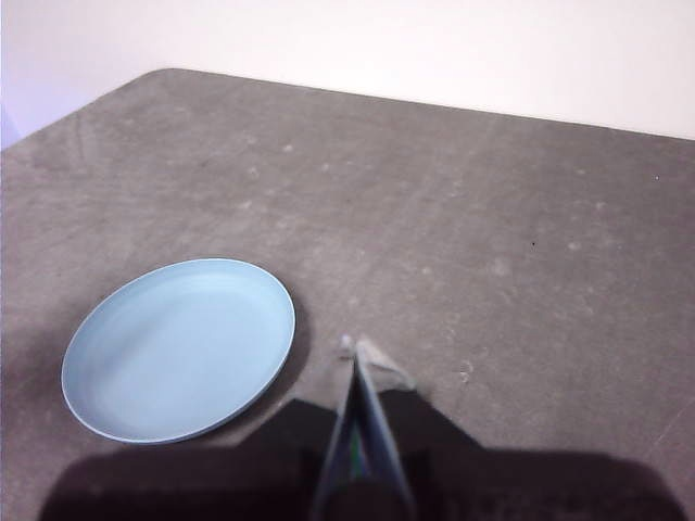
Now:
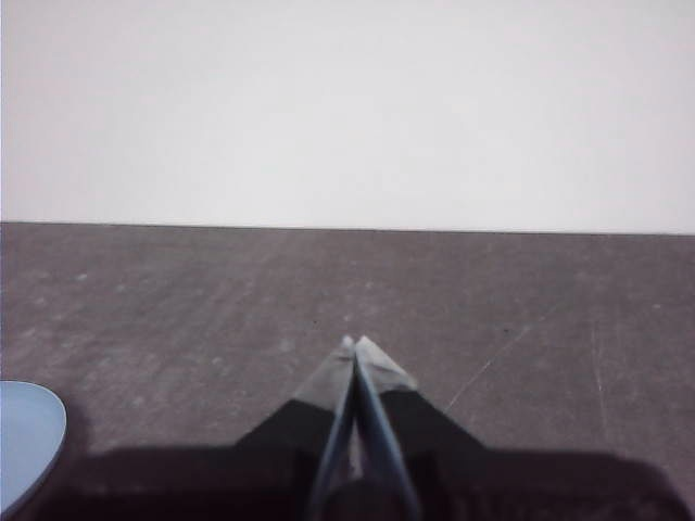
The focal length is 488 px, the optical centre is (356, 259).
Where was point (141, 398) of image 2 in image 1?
[356, 299]
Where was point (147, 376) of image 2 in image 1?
[359, 275]
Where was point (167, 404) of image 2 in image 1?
[381, 311]
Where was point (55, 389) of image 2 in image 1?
[277, 273]
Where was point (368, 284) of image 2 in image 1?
[599, 205]
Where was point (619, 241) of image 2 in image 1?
out of view
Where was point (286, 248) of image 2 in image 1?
[496, 140]
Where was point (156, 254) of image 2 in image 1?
[356, 131]
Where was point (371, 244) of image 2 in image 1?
[603, 149]
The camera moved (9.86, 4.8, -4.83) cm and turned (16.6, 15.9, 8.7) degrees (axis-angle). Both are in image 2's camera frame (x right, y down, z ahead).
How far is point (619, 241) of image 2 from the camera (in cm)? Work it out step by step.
In image 1: out of view, so can't triangulate
Depth by eye ≈ 76.7 cm
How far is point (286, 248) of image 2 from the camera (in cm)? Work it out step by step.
In image 1: (496, 140)
Lens distortion: small
With the camera's turn undone = (496, 140) rotated by (-16.6, -15.9, -8.7) degrees = (347, 277)
Disparity in x = 347 − 286 = 61 px
Pixels from centre = 347 − 356 = -9 px
Depth = (focal length × move right − pixels from centre × move ahead) ÷ disparity = (488 × 9.86 − (-9) × (-4.83)) ÷ 61 = (4811.68 − 43.47) ÷ 61 = 4768.21 ÷ 61 = 78.2 cm
